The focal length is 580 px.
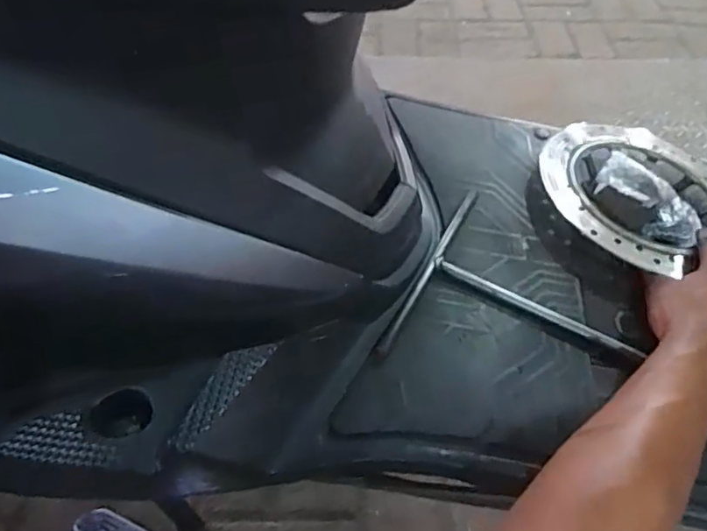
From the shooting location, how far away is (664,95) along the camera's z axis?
4.484 feet

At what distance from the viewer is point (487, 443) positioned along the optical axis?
1.232ft

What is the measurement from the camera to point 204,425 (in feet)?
1.109

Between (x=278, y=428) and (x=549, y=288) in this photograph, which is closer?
(x=278, y=428)

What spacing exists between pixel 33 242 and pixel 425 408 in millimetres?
250

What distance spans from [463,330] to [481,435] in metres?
0.086

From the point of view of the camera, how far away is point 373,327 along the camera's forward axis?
427 millimetres

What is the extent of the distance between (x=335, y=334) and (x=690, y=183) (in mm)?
410

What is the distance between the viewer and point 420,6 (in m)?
1.784

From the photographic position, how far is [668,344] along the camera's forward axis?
392 mm

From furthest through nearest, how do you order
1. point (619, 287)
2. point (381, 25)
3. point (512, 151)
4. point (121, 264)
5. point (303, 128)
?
1. point (381, 25)
2. point (512, 151)
3. point (619, 287)
4. point (303, 128)
5. point (121, 264)

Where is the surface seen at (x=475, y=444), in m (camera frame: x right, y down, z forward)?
(0.081, 0.118, 0.376)

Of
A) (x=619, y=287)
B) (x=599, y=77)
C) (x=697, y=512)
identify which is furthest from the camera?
(x=599, y=77)

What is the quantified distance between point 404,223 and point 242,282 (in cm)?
15.4

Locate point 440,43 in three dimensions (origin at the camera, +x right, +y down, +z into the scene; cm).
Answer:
(24.4, -61.7, 159.6)

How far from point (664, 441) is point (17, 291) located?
0.362 m

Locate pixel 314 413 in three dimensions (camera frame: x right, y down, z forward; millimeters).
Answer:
(-25, 96, 382)

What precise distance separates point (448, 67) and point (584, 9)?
574 millimetres

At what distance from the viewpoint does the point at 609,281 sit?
47.4 centimetres

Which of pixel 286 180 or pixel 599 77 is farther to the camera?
pixel 599 77

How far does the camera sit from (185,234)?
311mm

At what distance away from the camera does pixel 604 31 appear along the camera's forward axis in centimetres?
162.7

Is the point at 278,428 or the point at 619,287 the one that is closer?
the point at 278,428
